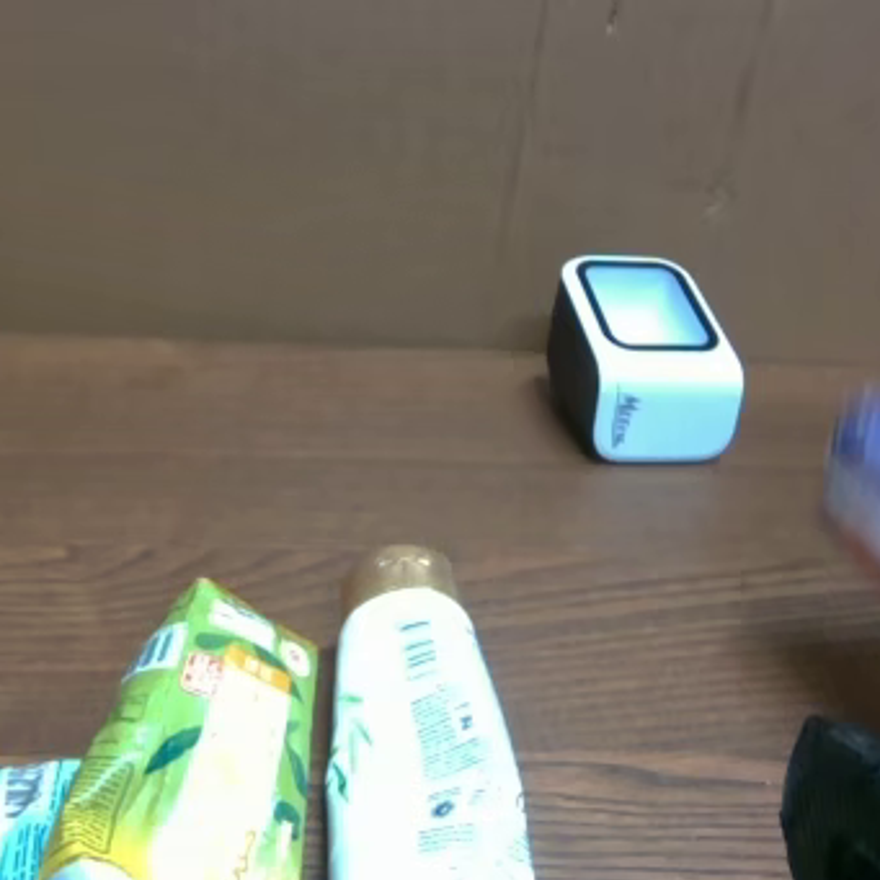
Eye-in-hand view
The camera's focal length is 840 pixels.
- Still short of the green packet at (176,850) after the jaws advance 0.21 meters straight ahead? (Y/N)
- N
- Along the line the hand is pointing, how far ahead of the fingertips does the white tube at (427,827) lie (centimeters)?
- 9.7 centimeters
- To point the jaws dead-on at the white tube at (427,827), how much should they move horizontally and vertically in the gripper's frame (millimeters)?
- right: 28 millimeters / down: 123 millimeters
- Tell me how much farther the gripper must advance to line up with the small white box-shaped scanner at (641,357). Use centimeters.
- 38.8 centimeters
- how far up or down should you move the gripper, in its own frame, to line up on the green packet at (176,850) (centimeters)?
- down: 11.7 centimeters
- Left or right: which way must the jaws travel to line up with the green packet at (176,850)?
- left
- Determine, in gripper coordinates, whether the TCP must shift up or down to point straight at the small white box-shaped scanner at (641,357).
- down
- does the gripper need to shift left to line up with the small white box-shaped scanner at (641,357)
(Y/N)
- N
